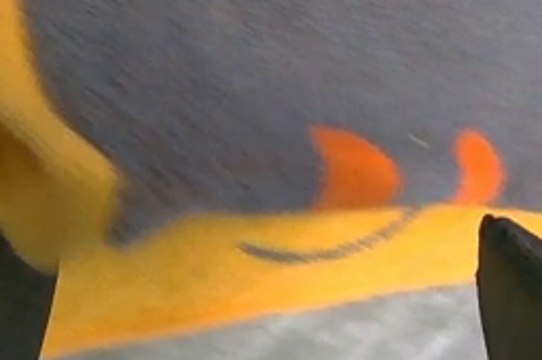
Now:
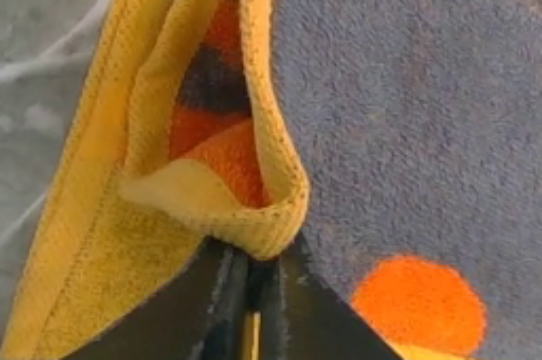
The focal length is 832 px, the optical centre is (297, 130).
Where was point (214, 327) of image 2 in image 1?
on the gripper
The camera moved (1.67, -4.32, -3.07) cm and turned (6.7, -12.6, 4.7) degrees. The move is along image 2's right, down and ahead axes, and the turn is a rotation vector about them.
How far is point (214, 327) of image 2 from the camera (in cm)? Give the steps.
Match in image 1: it moves with the camera, so can't triangulate
Depth by eye ≈ 9.1 cm
